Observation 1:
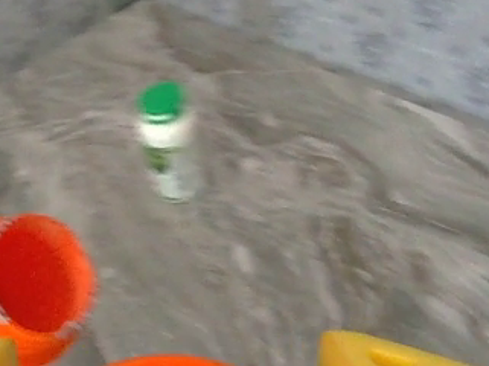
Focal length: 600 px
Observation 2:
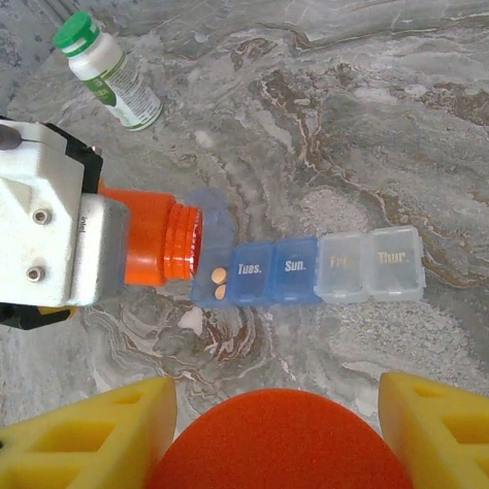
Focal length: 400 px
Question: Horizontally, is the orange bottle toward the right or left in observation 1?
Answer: left

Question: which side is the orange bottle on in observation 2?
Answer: left

